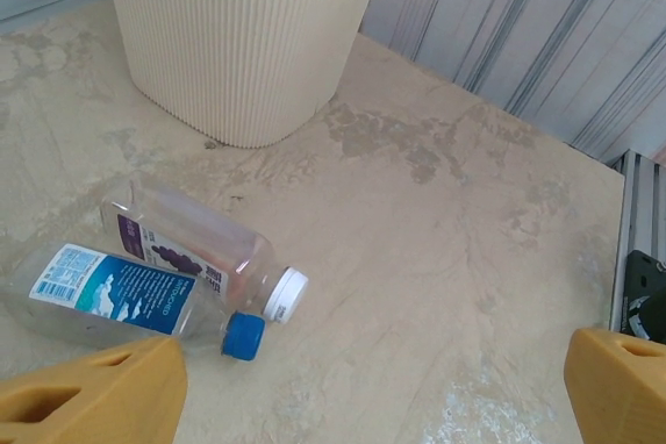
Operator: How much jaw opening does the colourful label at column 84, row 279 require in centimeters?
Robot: 3.9 cm
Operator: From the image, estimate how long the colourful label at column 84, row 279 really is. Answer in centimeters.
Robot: 8.9 cm
